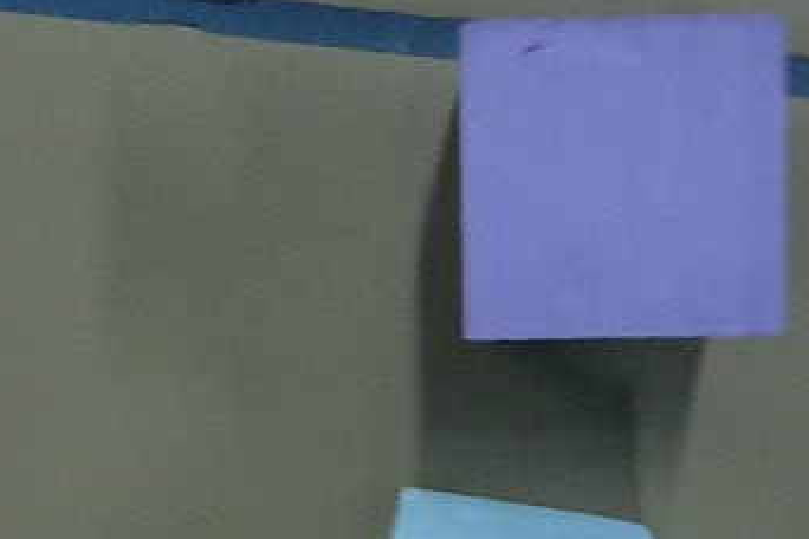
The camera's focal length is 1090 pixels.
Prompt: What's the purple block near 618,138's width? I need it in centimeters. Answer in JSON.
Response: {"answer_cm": 6.0}

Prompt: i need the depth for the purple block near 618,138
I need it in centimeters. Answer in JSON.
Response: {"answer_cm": 20.3}

